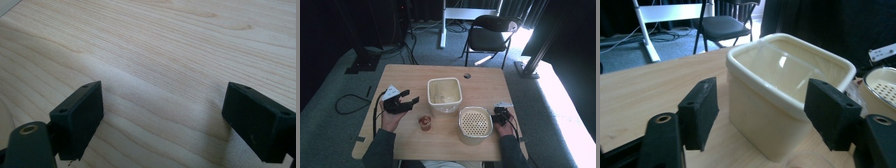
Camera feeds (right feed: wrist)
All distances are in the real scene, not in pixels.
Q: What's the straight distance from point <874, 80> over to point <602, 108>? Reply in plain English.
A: Looks like 20.9in.
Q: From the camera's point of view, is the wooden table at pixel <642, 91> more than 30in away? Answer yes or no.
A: No
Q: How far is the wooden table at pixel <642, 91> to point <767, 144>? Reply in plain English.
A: About 11.8in, straight-line.
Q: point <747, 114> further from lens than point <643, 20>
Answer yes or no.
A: No
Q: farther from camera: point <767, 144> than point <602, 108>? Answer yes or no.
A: No
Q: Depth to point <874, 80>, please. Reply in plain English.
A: I'd estimate 11.5in.
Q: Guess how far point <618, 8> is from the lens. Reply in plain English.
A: It's roughly 62.2in from the lens.
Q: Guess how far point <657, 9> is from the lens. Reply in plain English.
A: Roughly 59.5in from the viewpoint.
